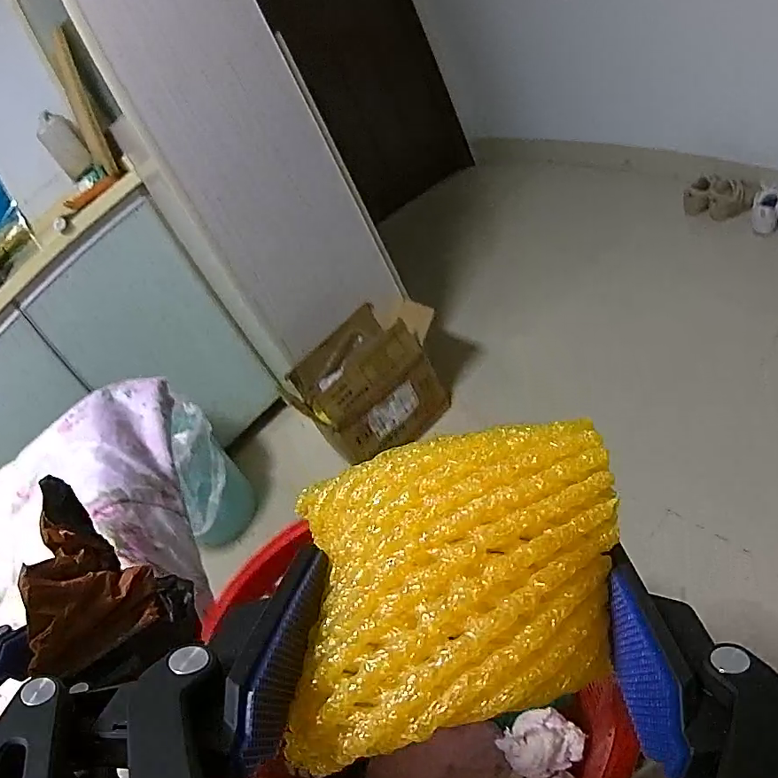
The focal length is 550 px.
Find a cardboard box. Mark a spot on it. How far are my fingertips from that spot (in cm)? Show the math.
Where the fingertips would meet: pixel (465, 572), depth ≈ 12.9 cm
Cardboard box: pixel (369, 385), depth ≈ 108.9 cm
Forward = object depth - fingertip depth = 108.9 - 12.9 = 96.0 cm
Right of the fingertips ≈ -18.5 cm
Down from the fingertips ≈ -10.8 cm
Distance = sqrt(forward^2 + right^2 + down^2) = sqrt(96.0^2 + (-18.5)^2 + (-10.8)^2) = 98.4 cm
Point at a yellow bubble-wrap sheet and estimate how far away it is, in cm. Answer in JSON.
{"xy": [467, 549], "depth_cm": 10.2}
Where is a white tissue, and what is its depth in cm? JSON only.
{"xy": [541, 745], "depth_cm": 25.0}
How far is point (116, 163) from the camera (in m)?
0.925
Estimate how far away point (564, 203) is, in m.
1.739
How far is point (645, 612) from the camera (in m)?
0.089
